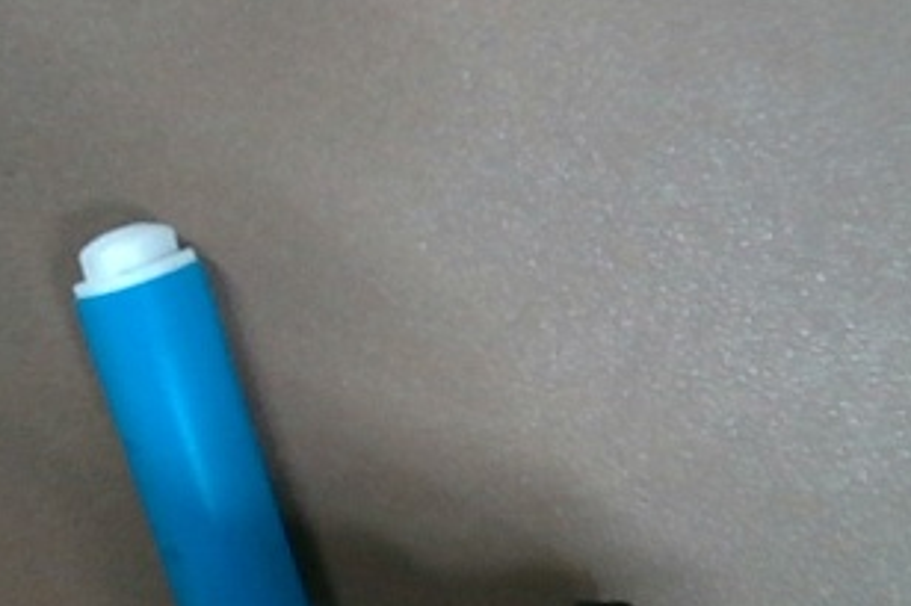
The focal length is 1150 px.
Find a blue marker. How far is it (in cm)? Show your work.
Pixel: (146, 297)
Edges: (176, 598), (295, 561)
Size in the image = sqrt((295 - 176)^2 + (598 - 561)^2) = 125 px
Actual size ≈ 1.4 cm
Depth = focal length * actual size / size in the image = 1150 * 1.4 / 125 = 12.9 cm
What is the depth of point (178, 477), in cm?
13.0
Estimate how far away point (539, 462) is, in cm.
14.5
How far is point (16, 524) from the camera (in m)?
0.144
